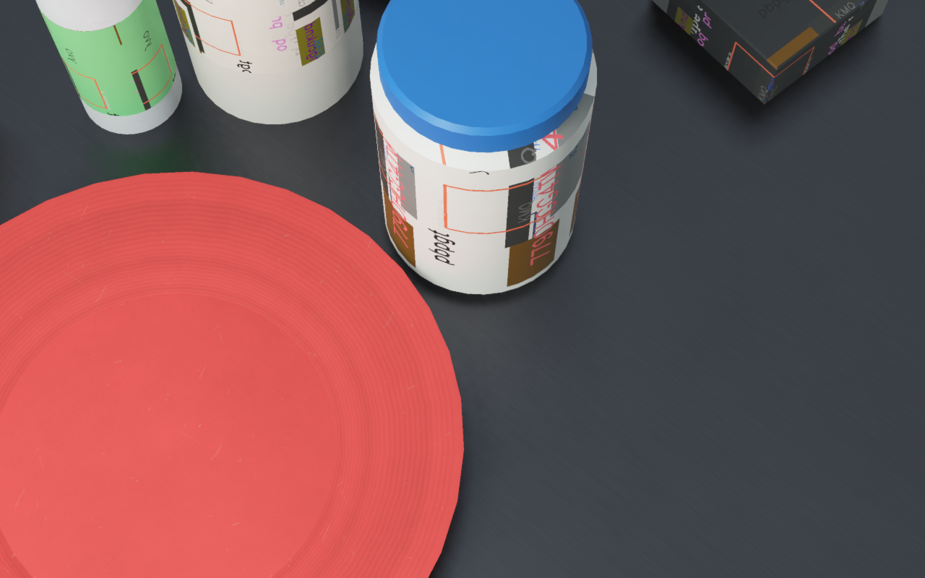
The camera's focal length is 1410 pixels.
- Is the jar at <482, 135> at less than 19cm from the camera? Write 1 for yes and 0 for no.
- 0
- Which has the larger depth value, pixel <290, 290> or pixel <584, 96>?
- Pixel <290, 290>
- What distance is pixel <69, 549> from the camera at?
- 53.2cm
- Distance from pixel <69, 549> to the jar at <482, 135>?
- 22.5cm
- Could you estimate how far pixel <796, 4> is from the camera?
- 60.6cm
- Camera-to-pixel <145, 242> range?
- 57.8cm
